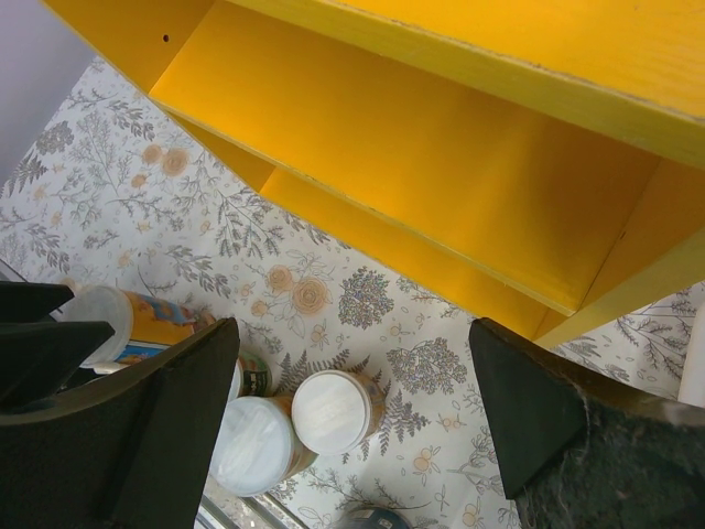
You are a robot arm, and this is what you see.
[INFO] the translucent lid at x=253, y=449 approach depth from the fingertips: 1.1in.
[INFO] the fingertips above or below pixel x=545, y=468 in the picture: Above.
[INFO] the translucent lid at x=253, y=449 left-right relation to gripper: Left.
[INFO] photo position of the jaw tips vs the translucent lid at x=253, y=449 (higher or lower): Higher.
